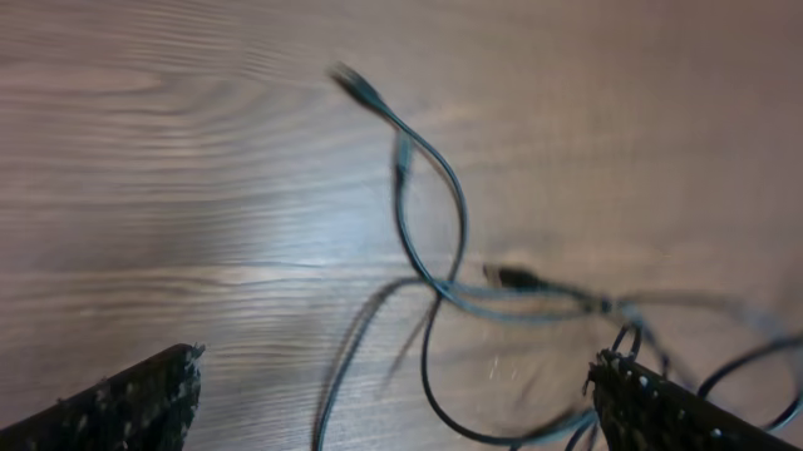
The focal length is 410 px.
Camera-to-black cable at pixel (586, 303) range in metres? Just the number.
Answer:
0.355
